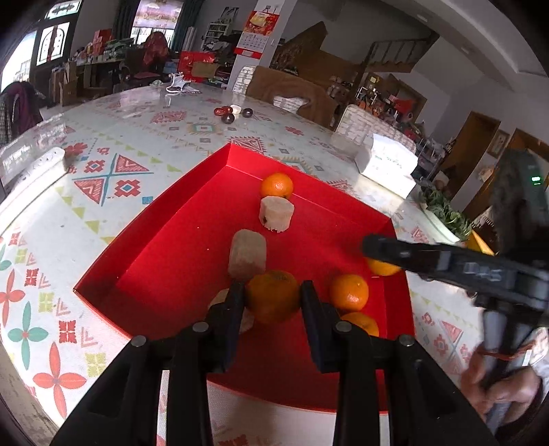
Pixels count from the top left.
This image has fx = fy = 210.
How far away from the viewer does the red tray located at (x=192, y=219) sit? -> 18.2 cm.
How far away from the viewer does the patterned table located at (x=102, y=191) sit? -> 16.7 cm.
How far away from the viewer does pixel (x=284, y=94) sit? -> 77.2 cm.
How far away from the viewer does pixel (x=307, y=63) sit? -> 292.2 cm.
How far away from the viewer does pixel (x=241, y=275) sit? -> 14.4 cm.
How far away from the viewer does pixel (x=301, y=296) sit? -> 11.2 cm.
Does pixel (x=190, y=106) or pixel (x=255, y=106) sit farther from the camera? -> Pixel (x=255, y=106).
